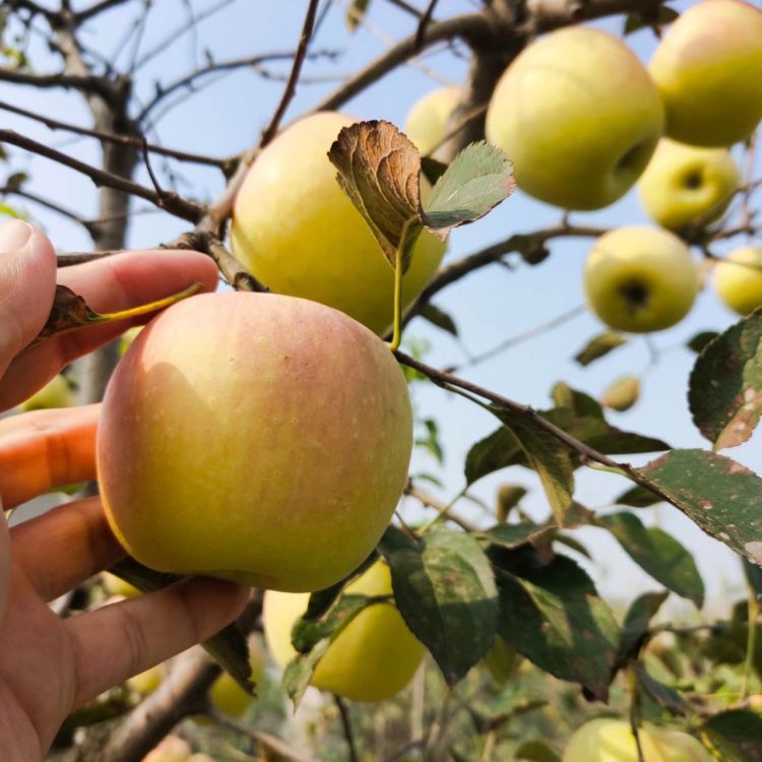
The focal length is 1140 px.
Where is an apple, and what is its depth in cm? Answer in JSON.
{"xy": [255, 442], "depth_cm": 28.9}
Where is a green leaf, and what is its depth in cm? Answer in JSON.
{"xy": [444, 594], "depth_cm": 35.0}
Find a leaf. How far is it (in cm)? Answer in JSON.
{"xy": [85, 317], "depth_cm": 30.9}
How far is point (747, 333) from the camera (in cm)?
34.6
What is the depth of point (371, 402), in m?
0.30
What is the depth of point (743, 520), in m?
0.27
